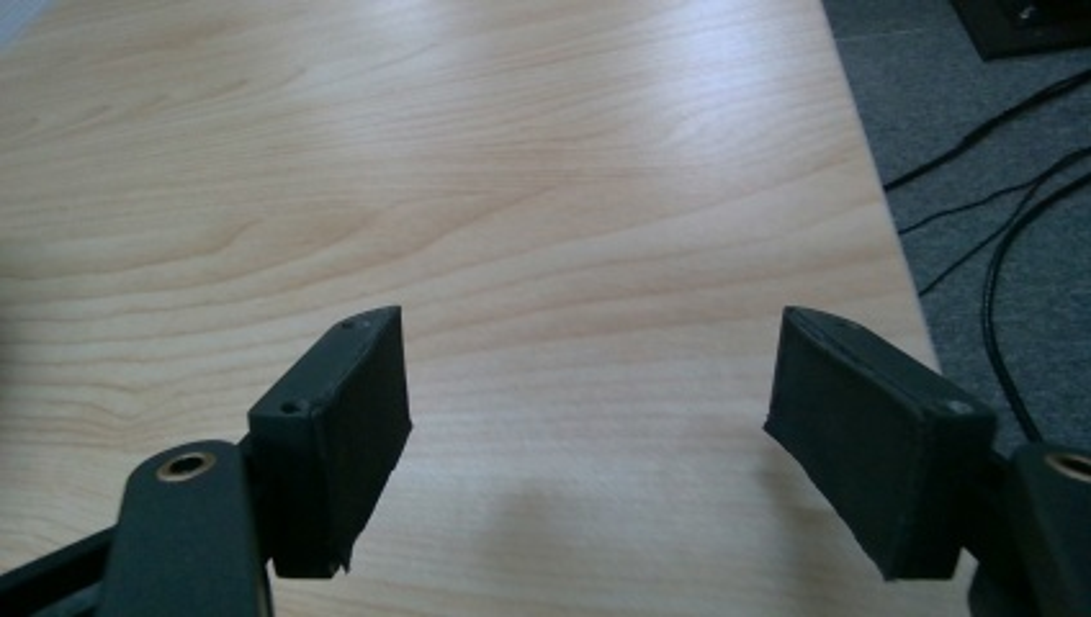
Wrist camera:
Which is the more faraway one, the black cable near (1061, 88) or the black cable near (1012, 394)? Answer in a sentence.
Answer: Checking the black cable near (1061, 88) against the black cable near (1012, 394), the farther from the camera turns out to be the black cable near (1061, 88).
